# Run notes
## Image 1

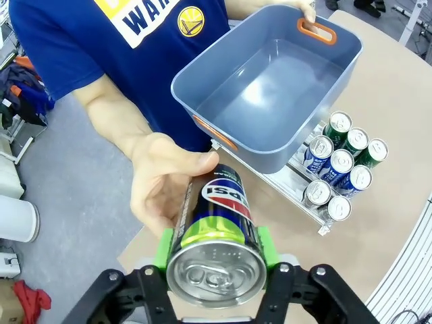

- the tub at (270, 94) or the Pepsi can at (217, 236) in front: The Pepsi can
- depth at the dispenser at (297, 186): 593 millimeters
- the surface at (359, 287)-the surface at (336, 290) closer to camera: The surface at (336, 290)
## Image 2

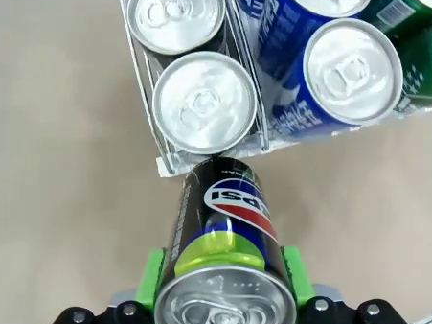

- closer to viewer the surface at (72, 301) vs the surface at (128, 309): The surface at (128, 309)
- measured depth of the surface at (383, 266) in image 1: 488 millimeters
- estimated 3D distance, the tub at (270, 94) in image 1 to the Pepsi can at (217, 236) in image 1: 352 millimeters
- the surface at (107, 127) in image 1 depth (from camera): 352 millimeters
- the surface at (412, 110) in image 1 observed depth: 574 millimeters
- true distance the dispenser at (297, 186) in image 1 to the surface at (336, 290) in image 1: 533 millimeters
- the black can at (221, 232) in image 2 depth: 121 millimeters
